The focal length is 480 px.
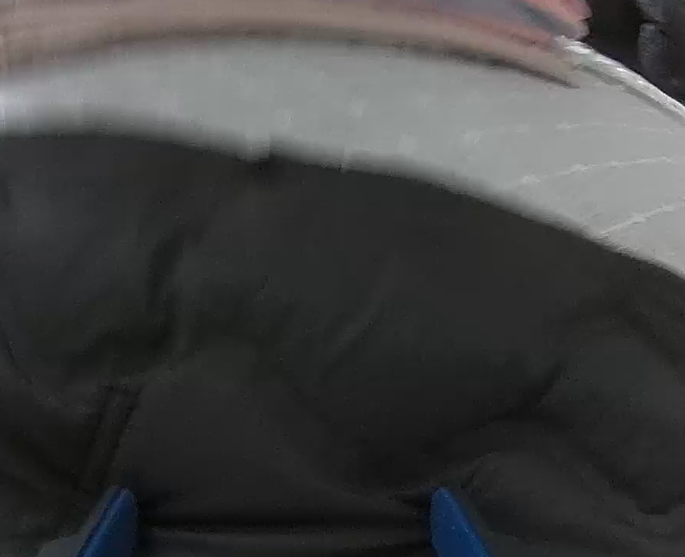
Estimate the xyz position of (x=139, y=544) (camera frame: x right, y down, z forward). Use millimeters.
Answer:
(-47, 61, 91)

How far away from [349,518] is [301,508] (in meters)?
0.012

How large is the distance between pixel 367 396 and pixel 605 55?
110.5cm

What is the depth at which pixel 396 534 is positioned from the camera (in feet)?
0.337

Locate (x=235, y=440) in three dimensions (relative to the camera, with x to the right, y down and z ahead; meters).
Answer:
(-0.026, 0.038, 0.108)

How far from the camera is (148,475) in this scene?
10.0 cm

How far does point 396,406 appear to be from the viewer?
0.406ft

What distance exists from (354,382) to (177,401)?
4.7cm

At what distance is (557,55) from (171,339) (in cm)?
66.9

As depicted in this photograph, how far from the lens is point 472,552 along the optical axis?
8.2 cm

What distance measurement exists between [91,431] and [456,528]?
9.1cm

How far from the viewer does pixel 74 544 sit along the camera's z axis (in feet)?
0.233

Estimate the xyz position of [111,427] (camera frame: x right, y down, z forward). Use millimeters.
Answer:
(-58, 36, 105)

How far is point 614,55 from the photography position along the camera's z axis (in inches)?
33.64

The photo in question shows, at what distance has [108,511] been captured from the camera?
0.085 m

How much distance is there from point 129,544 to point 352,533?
5.4cm

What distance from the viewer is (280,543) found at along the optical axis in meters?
0.095

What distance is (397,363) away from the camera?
128mm
